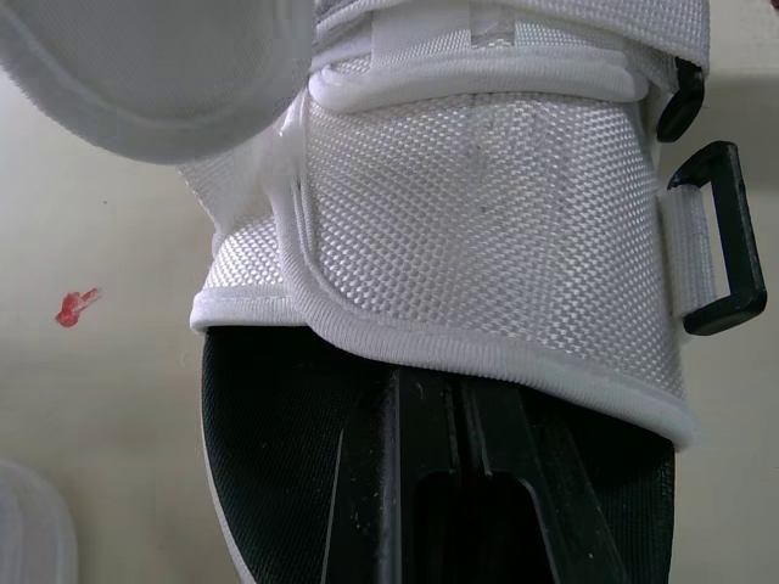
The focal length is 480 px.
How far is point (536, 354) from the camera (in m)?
0.068
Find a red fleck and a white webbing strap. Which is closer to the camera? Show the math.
Red fleck: pixel (74, 303), depth ≈ 13.9 cm
White webbing strap: pixel (685, 228), depth ≈ 9.6 cm
Comparison: 9.6 < 13.9
Closer: white webbing strap
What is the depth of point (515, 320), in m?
0.070
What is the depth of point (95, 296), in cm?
14.0
